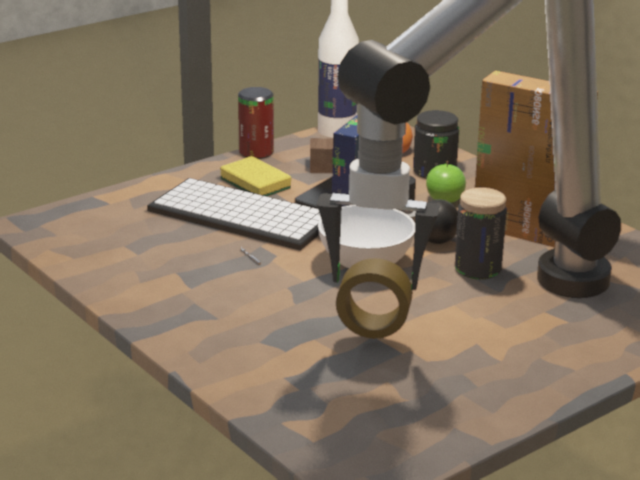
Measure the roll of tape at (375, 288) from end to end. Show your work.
Physical size ≈ 11.2 cm
Endpoints: (364, 336), (383, 259)
Size in the image = √((383 - 364)² + (336 - 259)²) = 79 px
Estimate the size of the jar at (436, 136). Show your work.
Physical size ≈ 10.5 cm
Endpoints: (435, 166), (437, 110)
Size in the image = √((437 - 435)² + (166 - 110)²) = 56 px
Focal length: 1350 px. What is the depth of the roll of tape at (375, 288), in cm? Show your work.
Depth = focal length × physical size / size in the image = 1350 × 11.2 / 79 = 191.4 cm
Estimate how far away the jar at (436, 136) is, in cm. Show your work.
Depth = focal length × physical size / size in the image = 1350 × 10.5 / 56 = 253.1 cm
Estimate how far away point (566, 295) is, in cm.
205.5
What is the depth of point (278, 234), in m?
2.20
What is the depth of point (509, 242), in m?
2.22
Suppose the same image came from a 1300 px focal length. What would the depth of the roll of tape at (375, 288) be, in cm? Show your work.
Depth = focal length × physical size / size in the image = 1300 × 11.2 / 79 = 184.3 cm
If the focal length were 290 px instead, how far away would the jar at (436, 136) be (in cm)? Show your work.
Depth = focal length × physical size / size in the image = 290 × 10.5 / 56 = 54.4 cm
